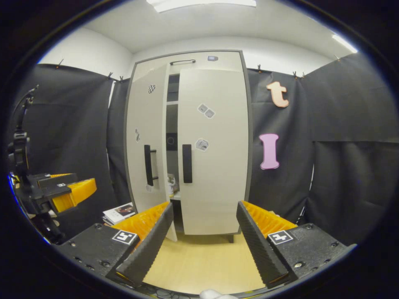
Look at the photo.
Range to pixel [229, 208]? No need to be exact. Tell me briefly.

Estimated at 18 in.

How far from pixel [130, 193] is the tall beige two-door shoe cabinet at pixel [188, 145]? No need to be exact. Tell me briefly.

About 15 in apart.

Estimate the camera's range to pixel [149, 180]. No need to be exact. Tell me briefly.

16 in or so.

Can you tell how far the tall beige two-door shoe cabinet at pixel [188, 145] is from the camera? No need to be exact. Tell me briefly.

Around 17 in.

Given pixel [106, 117] and pixel [225, 97], return the one farther from the camera. Answer in a sentence.

It's pixel [106, 117].

